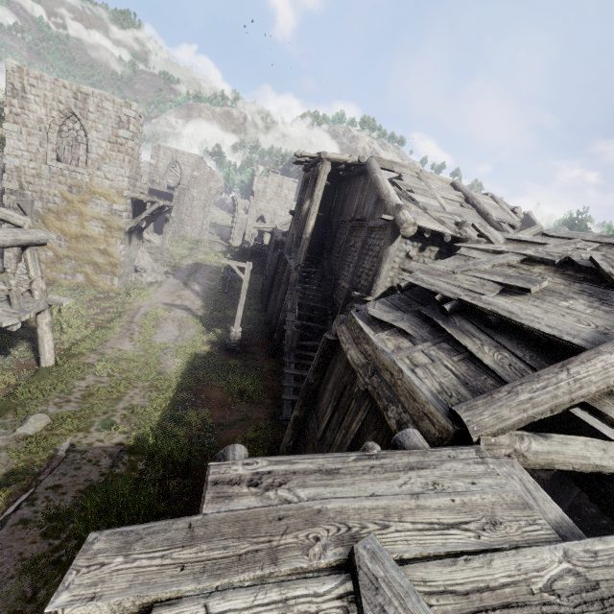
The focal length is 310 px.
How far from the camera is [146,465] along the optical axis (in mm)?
8453

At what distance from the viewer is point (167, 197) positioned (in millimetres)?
40719

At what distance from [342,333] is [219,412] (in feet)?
22.0

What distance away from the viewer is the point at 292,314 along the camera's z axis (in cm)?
1465

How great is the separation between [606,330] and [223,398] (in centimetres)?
1152

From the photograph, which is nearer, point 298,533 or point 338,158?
point 298,533

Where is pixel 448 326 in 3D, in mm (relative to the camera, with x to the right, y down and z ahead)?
(2449, 340, 5312)

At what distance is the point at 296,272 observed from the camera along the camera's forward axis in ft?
51.3

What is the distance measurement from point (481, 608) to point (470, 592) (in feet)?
0.26

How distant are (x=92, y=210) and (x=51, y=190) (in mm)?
2203

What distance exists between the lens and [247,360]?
1582cm

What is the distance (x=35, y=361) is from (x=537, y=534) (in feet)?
51.5

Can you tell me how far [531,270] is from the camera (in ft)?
19.0

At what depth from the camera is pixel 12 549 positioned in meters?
5.82

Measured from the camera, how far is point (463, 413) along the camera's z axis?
11.1 ft

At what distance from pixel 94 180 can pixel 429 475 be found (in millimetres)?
22542

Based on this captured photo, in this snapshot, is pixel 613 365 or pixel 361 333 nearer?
pixel 613 365

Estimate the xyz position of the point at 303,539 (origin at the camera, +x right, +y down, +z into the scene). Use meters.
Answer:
(-0.02, 1.60, 2.11)

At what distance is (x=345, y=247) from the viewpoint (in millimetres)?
15531

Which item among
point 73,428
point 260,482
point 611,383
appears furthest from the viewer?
point 73,428

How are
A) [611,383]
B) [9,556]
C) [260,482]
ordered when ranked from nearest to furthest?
[260,482], [611,383], [9,556]

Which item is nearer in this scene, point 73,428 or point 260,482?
point 260,482

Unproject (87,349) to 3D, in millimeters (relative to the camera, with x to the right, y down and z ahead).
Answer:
(-9149, 1782, 12812)
